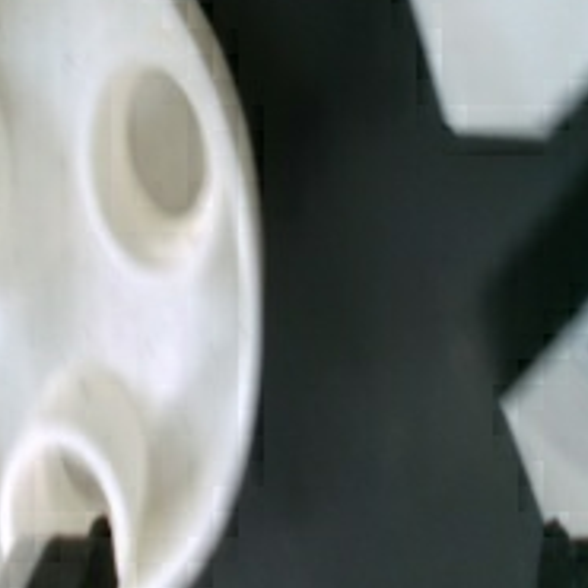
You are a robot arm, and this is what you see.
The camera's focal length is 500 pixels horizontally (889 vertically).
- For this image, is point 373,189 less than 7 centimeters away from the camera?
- No.
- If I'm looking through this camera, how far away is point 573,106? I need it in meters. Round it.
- ~0.14 meters.
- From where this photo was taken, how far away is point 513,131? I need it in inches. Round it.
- ~6 inches.
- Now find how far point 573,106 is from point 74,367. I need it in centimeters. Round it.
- ~15 centimeters.
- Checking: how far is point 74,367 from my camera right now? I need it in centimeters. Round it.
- ~15 centimeters.
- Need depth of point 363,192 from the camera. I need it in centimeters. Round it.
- ~15 centimeters.
